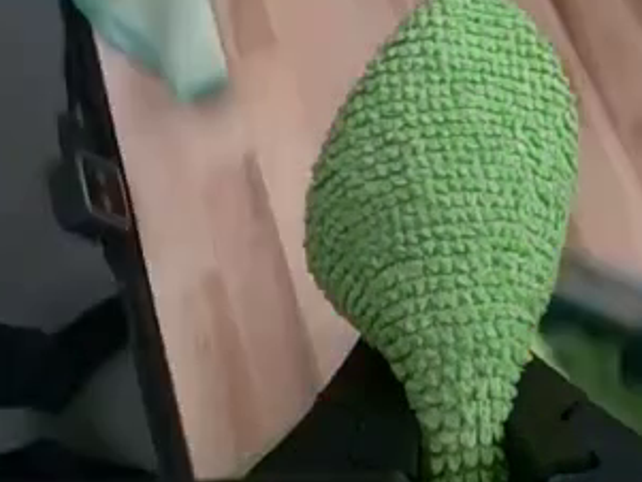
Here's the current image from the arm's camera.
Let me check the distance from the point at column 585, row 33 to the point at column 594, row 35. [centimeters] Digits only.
0.6
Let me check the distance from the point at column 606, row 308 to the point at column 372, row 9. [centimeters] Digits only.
28.5
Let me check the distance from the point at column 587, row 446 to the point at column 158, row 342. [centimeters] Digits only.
42.2
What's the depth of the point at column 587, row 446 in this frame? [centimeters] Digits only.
6.2
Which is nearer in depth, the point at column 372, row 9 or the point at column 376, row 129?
point at column 376, row 129
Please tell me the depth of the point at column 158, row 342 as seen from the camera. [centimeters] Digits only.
46.1
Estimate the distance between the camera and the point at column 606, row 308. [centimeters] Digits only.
28.1
